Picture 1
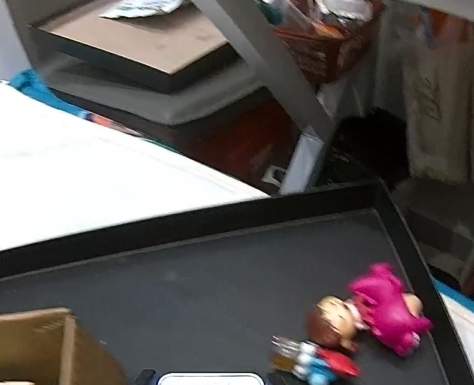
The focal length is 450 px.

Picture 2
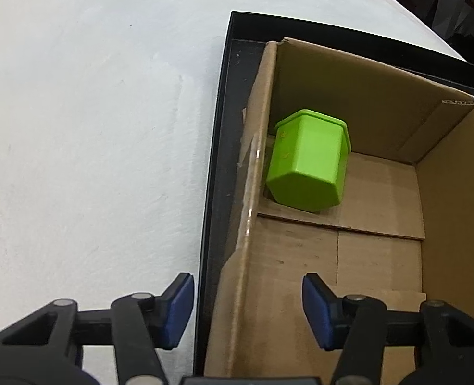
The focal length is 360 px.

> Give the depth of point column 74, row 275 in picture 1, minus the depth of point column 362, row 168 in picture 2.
9.1 centimeters
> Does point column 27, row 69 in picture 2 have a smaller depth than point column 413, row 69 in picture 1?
yes
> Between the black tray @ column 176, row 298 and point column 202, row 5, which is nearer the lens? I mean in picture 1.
the black tray @ column 176, row 298
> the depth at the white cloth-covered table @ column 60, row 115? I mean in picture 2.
27.4 centimeters
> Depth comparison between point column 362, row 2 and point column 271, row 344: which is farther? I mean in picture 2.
point column 362, row 2
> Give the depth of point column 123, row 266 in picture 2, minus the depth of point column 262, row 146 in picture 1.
-59.5 centimeters
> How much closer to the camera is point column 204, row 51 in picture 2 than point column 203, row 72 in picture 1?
32.5 centimeters
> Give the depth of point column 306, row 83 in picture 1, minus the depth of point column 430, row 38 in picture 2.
24.4 centimeters
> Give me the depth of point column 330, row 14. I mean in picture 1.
68.9 centimeters
